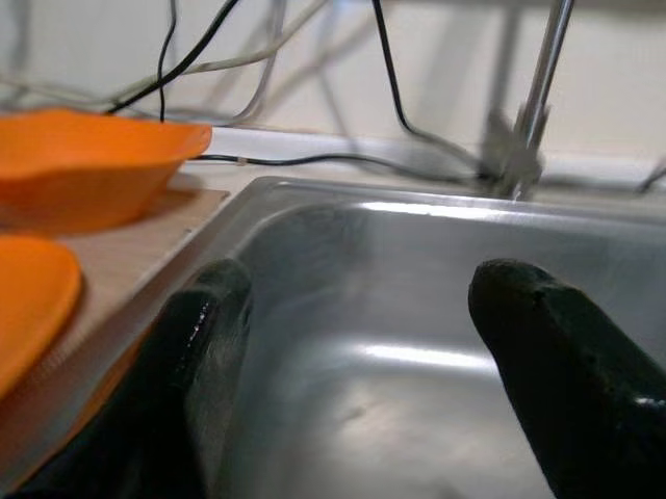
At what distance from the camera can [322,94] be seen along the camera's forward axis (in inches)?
18.51

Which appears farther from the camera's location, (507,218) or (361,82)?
(361,82)

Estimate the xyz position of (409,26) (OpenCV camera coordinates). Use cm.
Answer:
(8.1, -22.7, 43.3)

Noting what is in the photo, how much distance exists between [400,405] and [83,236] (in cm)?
30.2

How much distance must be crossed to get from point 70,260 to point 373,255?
10.20 inches

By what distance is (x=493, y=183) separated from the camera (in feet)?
1.474

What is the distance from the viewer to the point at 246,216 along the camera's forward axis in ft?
1.106

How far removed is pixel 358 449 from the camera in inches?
13.77

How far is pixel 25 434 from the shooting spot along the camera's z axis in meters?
0.131

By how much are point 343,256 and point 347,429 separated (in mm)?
156

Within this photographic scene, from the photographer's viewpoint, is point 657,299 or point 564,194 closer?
point 657,299

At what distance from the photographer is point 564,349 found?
0.068 metres

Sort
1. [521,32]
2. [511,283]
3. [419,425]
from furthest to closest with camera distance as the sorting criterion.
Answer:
[521,32], [419,425], [511,283]

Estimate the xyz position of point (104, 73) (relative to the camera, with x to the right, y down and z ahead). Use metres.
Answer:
(-0.260, -0.195, 0.473)

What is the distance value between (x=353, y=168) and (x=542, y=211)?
7.99 inches

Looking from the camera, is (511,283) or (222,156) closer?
(511,283)

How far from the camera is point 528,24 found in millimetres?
422

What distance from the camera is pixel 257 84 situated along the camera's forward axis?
0.470 m

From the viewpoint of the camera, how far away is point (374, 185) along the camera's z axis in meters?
0.423

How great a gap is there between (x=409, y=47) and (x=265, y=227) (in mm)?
261

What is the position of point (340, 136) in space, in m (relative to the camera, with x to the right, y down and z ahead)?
(0.010, -0.125, 0.486)

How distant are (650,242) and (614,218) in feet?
0.120

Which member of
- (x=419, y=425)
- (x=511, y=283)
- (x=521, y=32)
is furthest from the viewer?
(x=521, y=32)
